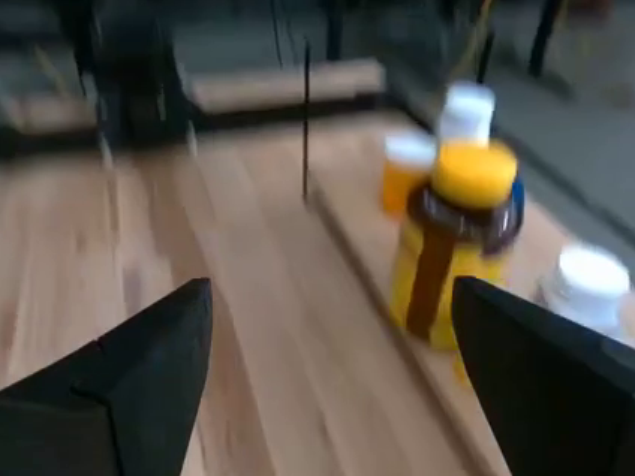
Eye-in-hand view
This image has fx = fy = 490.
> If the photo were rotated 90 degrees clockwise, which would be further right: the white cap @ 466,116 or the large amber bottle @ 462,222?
the white cap
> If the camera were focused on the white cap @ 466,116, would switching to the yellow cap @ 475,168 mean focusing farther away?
no
